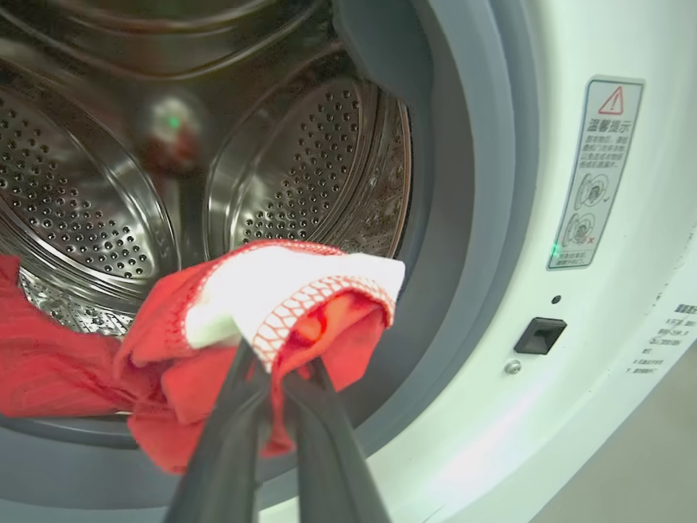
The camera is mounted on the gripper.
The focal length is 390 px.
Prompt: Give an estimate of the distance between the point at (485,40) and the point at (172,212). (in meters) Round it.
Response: ~0.41 m

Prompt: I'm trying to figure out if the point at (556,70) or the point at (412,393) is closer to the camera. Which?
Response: The point at (556,70) is closest.

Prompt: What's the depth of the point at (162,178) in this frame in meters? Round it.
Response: Roughly 0.42 m from the viewpoint.

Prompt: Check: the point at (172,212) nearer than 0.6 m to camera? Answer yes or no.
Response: yes

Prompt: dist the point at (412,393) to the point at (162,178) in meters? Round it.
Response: It comes to 0.37 m.

